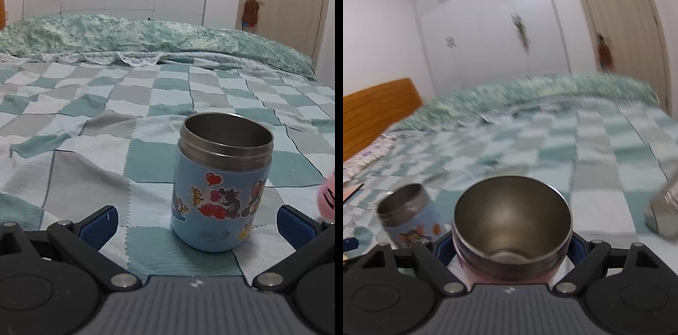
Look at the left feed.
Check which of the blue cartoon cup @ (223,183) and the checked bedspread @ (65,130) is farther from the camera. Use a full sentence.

Given the blue cartoon cup @ (223,183) and the checked bedspread @ (65,130), the farther one from the lens is the checked bedspread.

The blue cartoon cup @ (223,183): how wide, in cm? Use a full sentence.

A gripper closing on the blue cartoon cup @ (223,183) needs an opening of about 7.6cm.

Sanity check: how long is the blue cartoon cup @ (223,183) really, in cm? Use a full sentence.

From one end to the other, the blue cartoon cup @ (223,183) is roughly 13.2cm.

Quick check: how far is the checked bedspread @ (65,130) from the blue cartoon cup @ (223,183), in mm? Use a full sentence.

A string stretched from the checked bedspread @ (65,130) to the blue cartoon cup @ (223,183) would measure 335mm.

